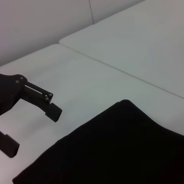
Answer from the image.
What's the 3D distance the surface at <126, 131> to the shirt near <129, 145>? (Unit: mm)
32
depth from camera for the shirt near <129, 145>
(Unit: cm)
36.7
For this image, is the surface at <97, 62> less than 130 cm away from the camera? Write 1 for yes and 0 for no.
1
